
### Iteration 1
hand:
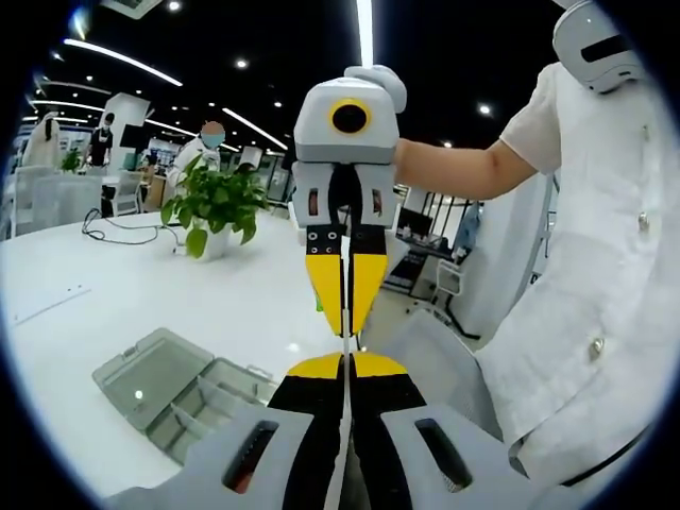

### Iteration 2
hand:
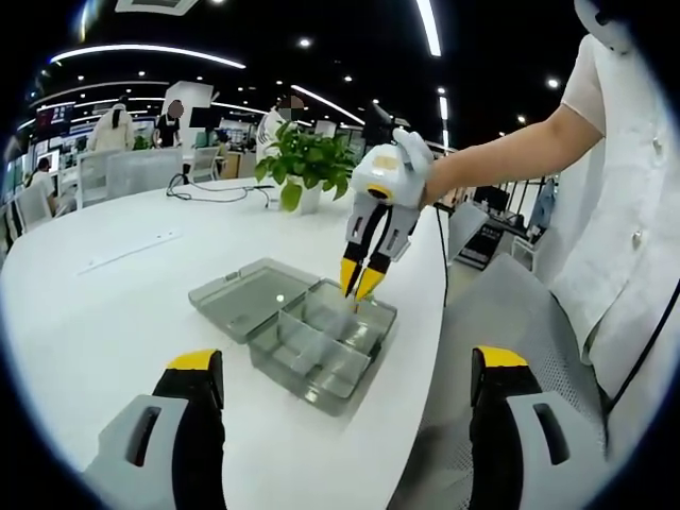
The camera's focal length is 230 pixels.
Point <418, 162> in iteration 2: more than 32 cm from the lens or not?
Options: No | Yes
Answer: No
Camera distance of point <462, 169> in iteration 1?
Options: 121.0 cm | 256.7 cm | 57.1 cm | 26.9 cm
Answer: 26.9 cm
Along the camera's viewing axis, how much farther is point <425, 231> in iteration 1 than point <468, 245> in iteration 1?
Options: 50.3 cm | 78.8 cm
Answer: 78.8 cm
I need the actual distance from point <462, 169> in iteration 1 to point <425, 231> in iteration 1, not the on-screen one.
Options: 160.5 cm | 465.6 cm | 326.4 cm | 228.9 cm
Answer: 326.4 cm
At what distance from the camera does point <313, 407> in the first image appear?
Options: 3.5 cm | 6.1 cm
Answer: 6.1 cm
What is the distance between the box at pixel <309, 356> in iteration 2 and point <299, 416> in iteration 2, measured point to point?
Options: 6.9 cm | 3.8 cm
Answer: 6.9 cm
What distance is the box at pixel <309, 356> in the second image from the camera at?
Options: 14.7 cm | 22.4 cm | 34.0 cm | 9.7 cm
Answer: 22.4 cm
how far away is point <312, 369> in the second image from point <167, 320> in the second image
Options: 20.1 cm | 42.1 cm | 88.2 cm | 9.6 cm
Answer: 20.1 cm
